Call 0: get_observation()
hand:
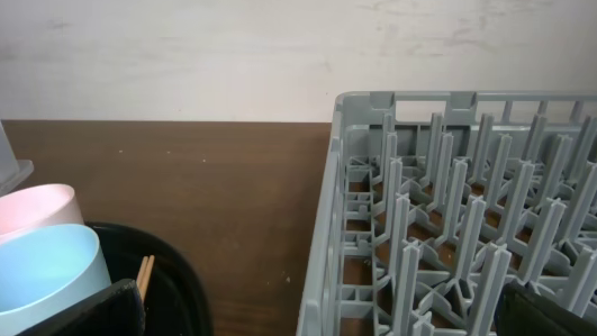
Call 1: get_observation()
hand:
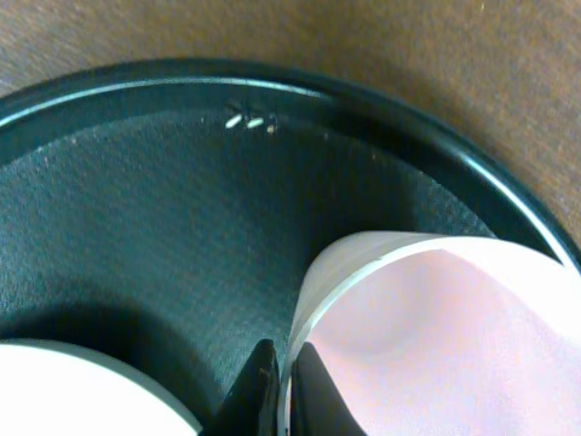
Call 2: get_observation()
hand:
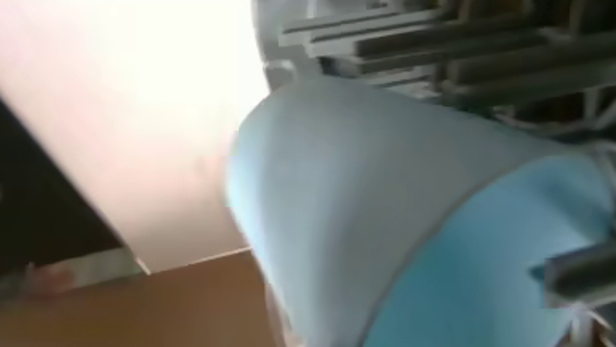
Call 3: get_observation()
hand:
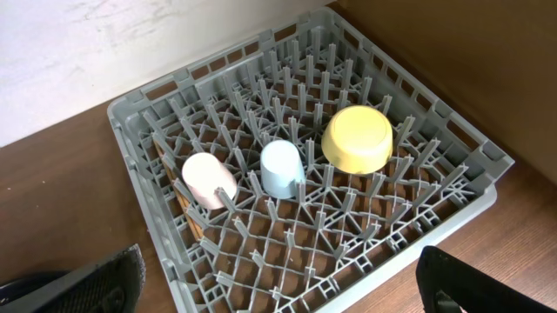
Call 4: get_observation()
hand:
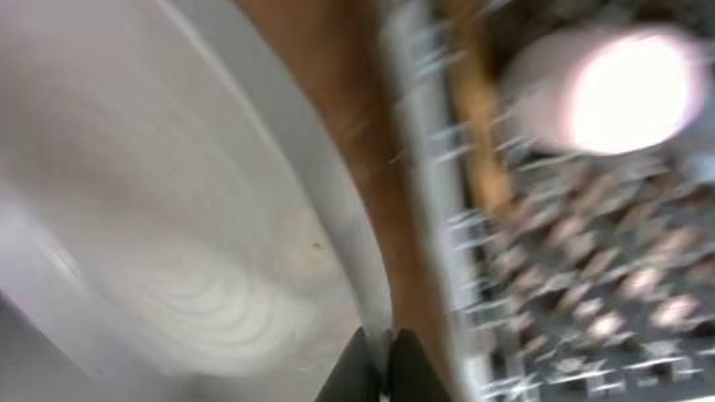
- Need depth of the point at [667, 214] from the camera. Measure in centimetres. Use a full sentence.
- The scene depth at the point at [667, 214] is 30.2 cm.
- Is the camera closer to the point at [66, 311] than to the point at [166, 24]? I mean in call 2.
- no
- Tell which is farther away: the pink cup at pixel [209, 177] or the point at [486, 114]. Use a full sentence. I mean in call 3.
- Between the pink cup at pixel [209, 177] and the point at [486, 114], the object deeper in the scene is the point at [486, 114].
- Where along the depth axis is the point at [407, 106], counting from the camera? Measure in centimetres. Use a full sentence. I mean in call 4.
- The z-distance from the camera to the point at [407, 106] is 26.4 cm.
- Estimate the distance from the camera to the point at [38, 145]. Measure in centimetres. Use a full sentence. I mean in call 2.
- The depth of the point at [38, 145] is 73.7 cm.
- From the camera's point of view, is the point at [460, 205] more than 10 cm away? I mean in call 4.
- yes
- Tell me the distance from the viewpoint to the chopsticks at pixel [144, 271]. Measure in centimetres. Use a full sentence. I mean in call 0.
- Relative to the camera, the chopsticks at pixel [144, 271] sit at a depth of 32.9 cm.
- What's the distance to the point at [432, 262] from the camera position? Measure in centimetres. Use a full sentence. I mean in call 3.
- The point at [432, 262] lies at roughly 8.7 cm from the camera.
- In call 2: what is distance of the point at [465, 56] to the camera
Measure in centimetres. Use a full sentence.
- From where the picture was taken, the point at [465, 56] is about 19.9 cm away.
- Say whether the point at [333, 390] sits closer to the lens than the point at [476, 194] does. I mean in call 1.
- yes
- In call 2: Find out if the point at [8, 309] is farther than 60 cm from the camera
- yes
